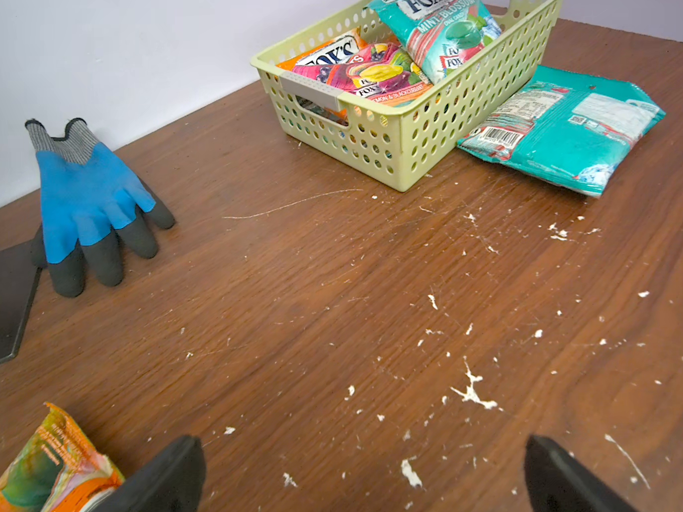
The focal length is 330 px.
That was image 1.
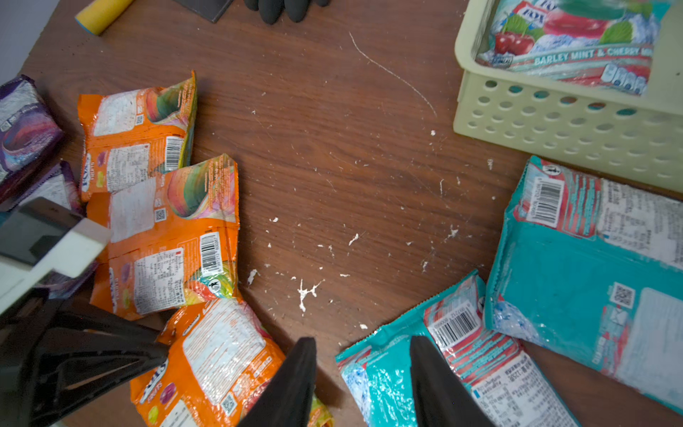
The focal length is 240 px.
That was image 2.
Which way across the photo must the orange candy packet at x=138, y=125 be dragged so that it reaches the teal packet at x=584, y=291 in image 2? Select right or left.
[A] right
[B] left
A
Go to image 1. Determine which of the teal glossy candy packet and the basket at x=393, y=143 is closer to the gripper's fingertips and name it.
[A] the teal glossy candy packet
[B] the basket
B
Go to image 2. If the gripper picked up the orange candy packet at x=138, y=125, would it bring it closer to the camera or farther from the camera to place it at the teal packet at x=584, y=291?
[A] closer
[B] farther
A
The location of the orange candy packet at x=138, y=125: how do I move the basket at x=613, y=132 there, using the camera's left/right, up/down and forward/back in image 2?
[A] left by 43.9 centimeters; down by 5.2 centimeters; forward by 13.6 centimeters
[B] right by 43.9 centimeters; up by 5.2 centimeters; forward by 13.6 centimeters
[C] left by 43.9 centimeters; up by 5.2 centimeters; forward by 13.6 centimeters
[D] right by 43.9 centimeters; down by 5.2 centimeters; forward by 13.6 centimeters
C
